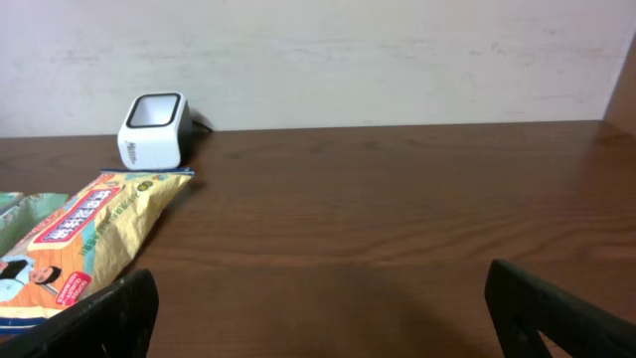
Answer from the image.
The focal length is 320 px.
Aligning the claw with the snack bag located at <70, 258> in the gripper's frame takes 0.215 m left and 0.109 m down.
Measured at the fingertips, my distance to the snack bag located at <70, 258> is 0.284 m.
